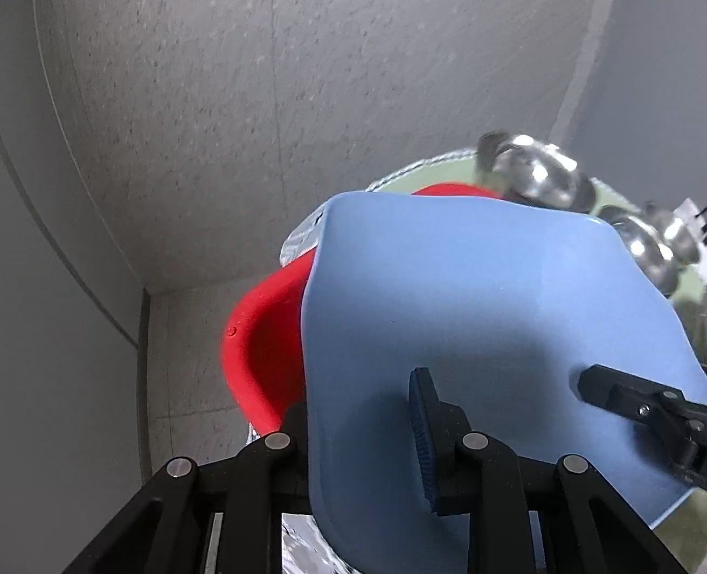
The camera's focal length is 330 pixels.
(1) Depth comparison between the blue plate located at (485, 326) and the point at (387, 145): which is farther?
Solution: The point at (387, 145)
